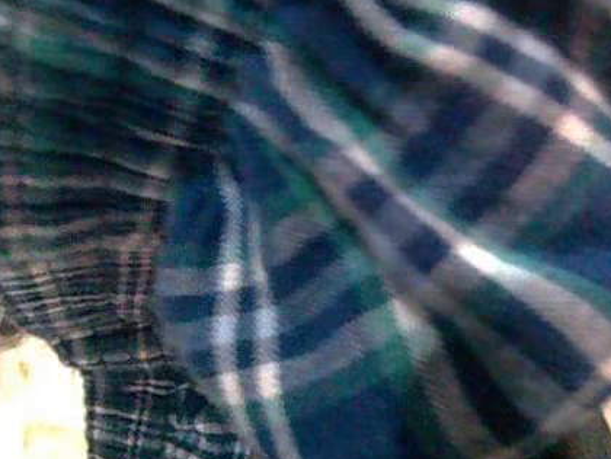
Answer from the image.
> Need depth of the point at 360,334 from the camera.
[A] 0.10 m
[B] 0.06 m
B
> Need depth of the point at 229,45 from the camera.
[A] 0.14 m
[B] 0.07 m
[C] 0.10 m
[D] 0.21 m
B
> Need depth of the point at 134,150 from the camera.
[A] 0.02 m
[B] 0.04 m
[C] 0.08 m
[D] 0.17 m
C
